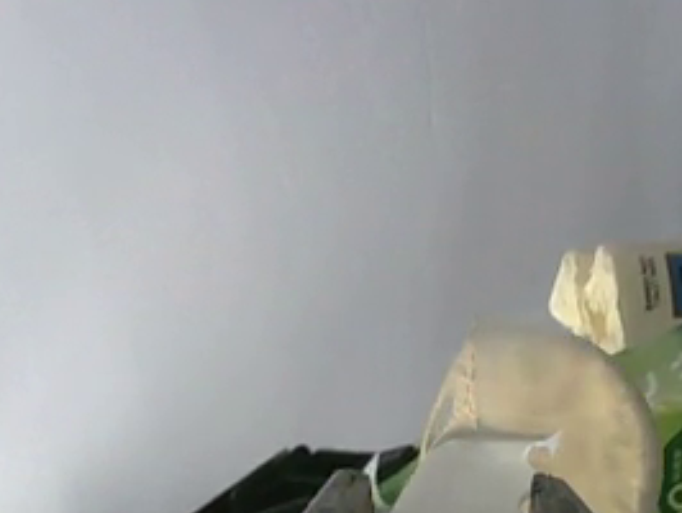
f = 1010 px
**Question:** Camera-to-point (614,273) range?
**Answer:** 635 mm from the camera.

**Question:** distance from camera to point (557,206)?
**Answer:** Close to 888 mm.

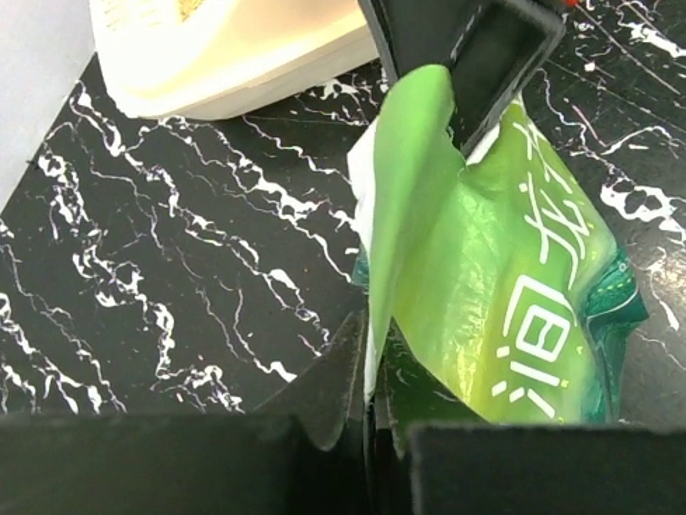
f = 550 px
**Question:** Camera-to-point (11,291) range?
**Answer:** 591 mm from the camera.

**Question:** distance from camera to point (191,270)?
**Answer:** Close to 486 mm.

